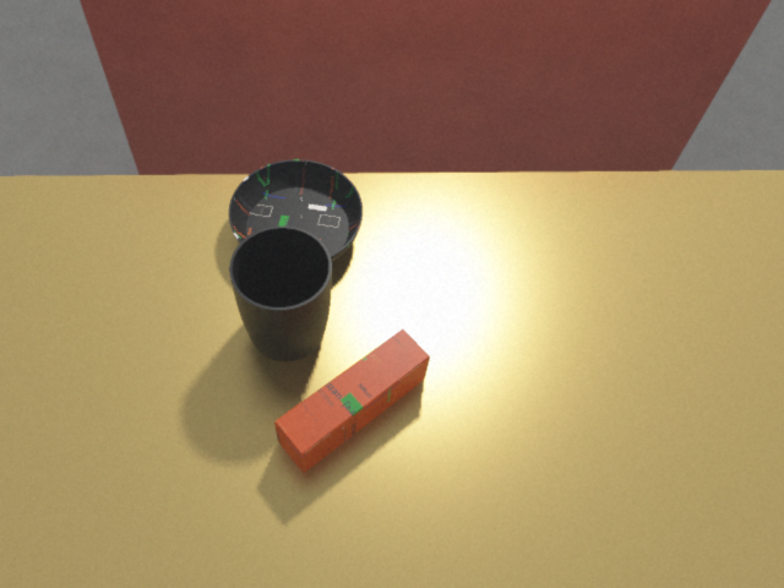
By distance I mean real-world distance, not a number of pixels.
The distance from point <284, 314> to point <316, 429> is 0.08 m.
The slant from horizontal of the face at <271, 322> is 89°.
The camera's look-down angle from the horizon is 57°.
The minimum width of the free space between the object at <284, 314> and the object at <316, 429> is 0.04 m.
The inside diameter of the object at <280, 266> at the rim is 0.06 m.
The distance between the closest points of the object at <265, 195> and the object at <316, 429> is 0.08 m.
